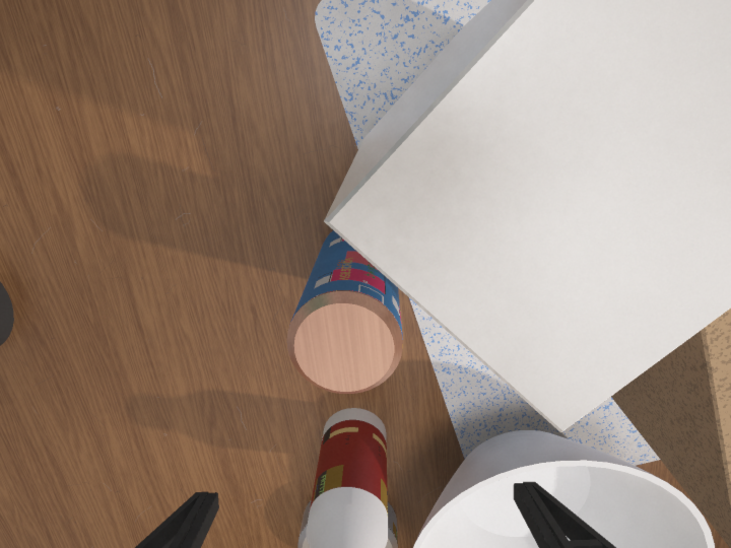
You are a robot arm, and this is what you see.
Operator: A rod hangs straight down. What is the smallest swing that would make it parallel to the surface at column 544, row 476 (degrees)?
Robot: roughly 90°
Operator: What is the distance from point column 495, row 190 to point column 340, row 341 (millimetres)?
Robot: roughly 134 millimetres
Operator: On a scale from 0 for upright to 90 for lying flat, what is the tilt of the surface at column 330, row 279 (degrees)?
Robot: roughly 0°
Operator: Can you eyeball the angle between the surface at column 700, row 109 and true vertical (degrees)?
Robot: roughly 90°
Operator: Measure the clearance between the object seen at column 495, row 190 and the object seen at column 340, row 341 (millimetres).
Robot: roughly 37 millimetres
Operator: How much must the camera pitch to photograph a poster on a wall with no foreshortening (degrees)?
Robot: roughly 70°
